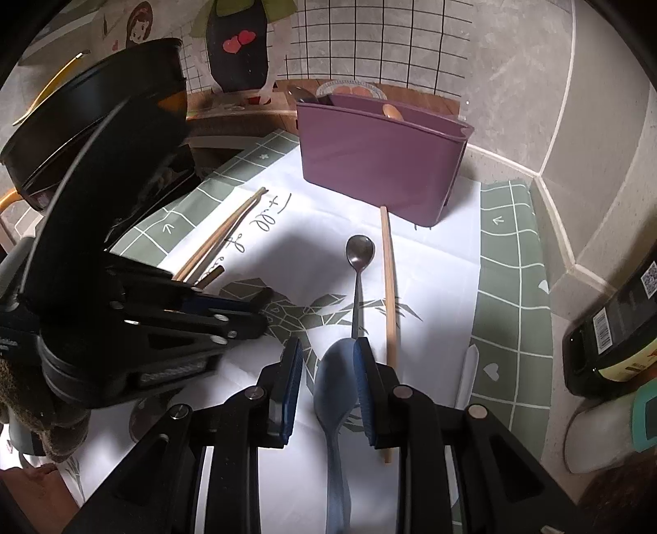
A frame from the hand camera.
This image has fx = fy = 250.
Q1. Has the white plastic utensil at (467, 377) got more than 60 mm of space between it and the camera?
A: Yes B: No
A1. A

Q2. Has the spot at pixel (344, 341) got more than 100 mm of space between it and the camera?
A: No B: Yes
A2. B

Q3. Has the spot at pixel (494, 106) got more than 100 mm of space between it and the camera?
A: No B: Yes
A3. B

Q4. Has the blue spoon at (334, 385) got more than 70 mm of space between it and the camera?
A: No B: Yes
A4. B

Q5. Has the spot at pixel (262, 241) got more than 160 mm of space between it and the camera?
A: No B: Yes
A5. B

Q6. Has the spot at pixel (531, 313) got more than 80 mm of space between it and the camera?
A: No B: Yes
A6. B

Q7. What's the distance from my viewpoint to the spot at pixel (336, 219)?
A: 262 mm B: 490 mm
A7. A

Q8. What depth does the camera see the spot at pixel (342, 215) at?
A: 267 mm B: 75 mm C: 114 mm D: 174 mm
A8. A

